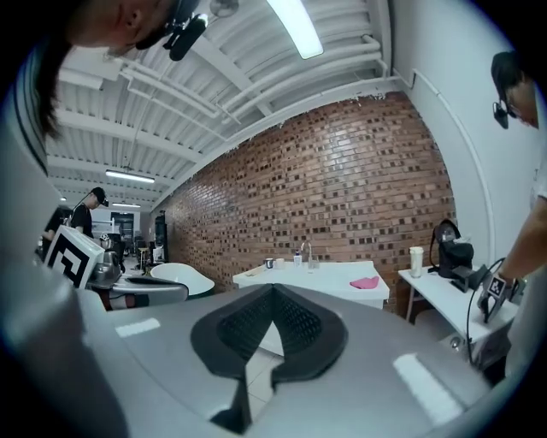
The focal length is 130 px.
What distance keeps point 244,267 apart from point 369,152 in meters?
1.843

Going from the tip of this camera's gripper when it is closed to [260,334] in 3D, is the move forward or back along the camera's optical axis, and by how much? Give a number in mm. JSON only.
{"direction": "back", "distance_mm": 24}

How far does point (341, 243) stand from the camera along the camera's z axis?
1.031m

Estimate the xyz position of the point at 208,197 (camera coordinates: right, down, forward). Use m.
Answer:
(-1.110, -0.380, 2.043)

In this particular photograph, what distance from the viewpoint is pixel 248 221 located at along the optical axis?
1.558 meters

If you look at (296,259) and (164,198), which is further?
(164,198)

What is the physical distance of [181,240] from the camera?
2554 mm

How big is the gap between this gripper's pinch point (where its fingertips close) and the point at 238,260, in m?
1.642

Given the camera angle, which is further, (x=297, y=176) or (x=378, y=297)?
(x=297, y=176)

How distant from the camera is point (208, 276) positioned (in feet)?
6.447

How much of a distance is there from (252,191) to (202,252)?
144.1 centimetres

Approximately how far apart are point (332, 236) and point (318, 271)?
12.94 inches

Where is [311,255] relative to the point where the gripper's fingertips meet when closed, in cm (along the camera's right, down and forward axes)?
(33.6, 26.3, 98.6)

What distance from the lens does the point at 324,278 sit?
0.833 metres

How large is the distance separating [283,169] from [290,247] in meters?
0.834

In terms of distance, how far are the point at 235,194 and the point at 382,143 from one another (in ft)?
5.803

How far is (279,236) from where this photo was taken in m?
1.332

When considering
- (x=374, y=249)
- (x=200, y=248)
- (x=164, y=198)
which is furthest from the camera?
(x=164, y=198)

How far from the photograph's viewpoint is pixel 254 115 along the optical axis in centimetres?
170.7

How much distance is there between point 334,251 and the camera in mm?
1056

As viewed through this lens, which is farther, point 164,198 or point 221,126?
point 164,198

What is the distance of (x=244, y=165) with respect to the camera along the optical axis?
5.444 ft

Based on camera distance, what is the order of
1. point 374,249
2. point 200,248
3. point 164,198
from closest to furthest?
point 374,249, point 200,248, point 164,198

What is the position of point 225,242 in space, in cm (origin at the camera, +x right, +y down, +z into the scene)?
(-69.9, 32.8, 175.9)

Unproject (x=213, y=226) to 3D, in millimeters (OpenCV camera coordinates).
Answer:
(-963, 107, 1925)

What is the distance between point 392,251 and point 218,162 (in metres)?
2.569

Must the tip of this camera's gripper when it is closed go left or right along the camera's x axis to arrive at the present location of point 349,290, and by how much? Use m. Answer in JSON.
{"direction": "right", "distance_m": 0.388}
